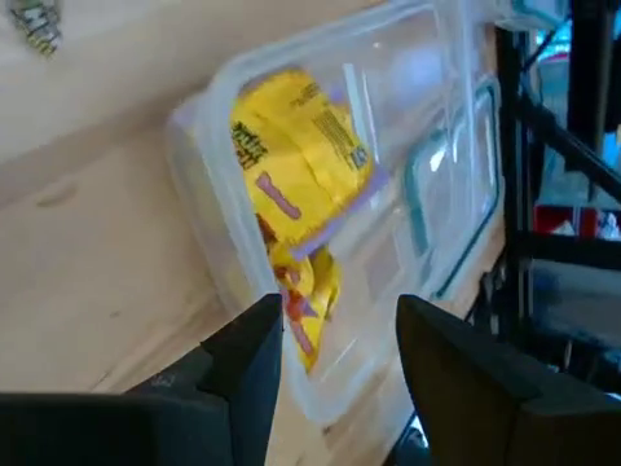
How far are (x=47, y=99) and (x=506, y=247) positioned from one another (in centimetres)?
66.2

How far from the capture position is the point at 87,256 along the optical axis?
0.174 meters

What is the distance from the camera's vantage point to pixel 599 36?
734 millimetres

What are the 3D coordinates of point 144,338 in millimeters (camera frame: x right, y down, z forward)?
(-82, 52, 201)

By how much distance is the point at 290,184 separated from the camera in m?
0.184

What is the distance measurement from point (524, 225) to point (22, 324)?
646 millimetres

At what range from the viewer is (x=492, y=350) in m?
0.073

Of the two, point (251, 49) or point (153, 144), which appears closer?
point (153, 144)

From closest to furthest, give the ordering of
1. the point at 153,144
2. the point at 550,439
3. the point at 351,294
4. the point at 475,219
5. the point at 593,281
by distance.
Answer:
the point at 550,439 < the point at 153,144 < the point at 351,294 < the point at 475,219 < the point at 593,281

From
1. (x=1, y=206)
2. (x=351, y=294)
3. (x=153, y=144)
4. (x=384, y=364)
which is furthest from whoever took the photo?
(x=384, y=364)

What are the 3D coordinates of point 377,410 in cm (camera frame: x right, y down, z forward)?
(6.5, 17.6, 41.5)

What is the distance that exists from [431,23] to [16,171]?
1.199ft

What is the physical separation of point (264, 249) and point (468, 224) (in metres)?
0.419

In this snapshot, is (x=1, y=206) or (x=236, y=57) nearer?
(x=1, y=206)

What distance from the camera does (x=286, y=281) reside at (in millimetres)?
190

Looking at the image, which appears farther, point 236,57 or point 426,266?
point 426,266

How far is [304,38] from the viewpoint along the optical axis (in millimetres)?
259

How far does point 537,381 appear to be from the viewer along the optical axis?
0.203 feet

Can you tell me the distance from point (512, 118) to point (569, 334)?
44.8 cm

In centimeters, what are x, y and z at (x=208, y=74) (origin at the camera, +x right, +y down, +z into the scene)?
(-5.1, -8.0, 20.8)

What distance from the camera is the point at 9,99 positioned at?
143 millimetres

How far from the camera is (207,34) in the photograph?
0.204m

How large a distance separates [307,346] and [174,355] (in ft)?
0.232
